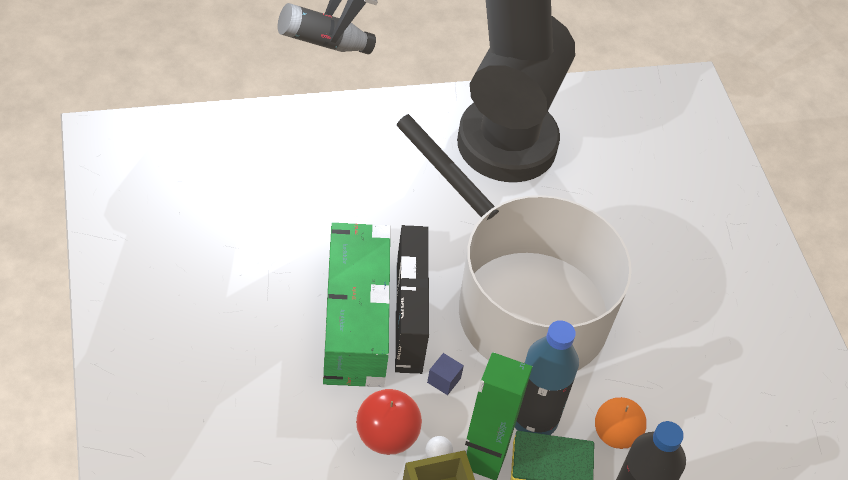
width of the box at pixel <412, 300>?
0.04 m
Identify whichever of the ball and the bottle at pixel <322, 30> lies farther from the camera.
the bottle
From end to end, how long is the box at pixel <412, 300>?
0.18 m
